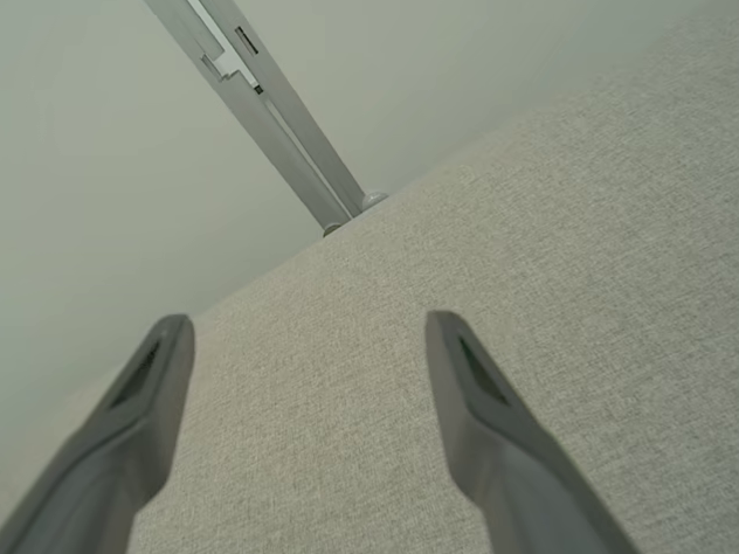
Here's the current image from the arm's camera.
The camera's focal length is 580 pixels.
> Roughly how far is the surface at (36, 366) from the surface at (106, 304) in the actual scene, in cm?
Somewhere around 17.9 centimetres.
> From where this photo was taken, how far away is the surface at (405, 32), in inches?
I'd estimate 26.5 inches.
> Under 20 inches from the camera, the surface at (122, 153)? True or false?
false
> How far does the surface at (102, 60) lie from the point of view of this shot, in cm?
I'd estimate 63.8 centimetres.
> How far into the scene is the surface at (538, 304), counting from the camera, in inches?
It's roughly 11.1 inches from the lens.
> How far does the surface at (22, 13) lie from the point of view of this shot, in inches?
Somewhere near 23.6 inches.
